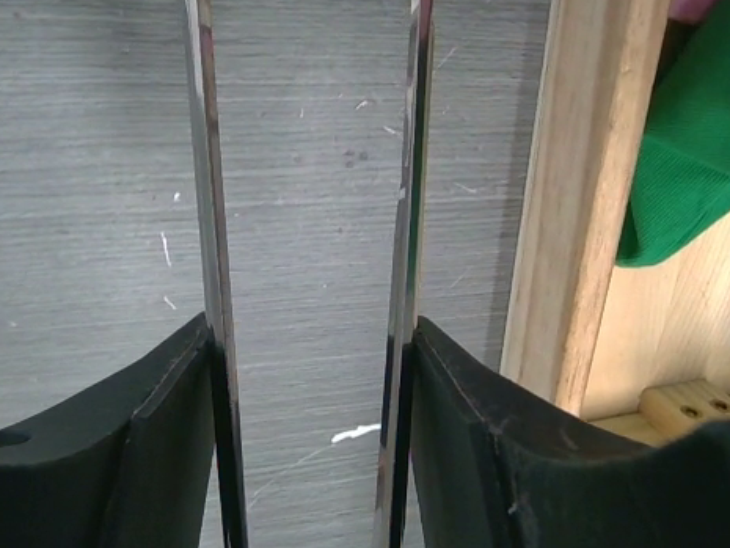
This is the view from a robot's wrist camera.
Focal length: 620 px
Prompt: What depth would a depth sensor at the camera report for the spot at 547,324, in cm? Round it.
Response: 30

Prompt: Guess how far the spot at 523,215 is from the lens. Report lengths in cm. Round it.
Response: 31

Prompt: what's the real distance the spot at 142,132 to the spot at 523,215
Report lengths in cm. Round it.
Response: 18

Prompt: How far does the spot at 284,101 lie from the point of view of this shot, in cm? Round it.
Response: 25

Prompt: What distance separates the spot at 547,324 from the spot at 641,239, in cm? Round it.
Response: 6

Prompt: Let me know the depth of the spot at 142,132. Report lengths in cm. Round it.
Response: 24

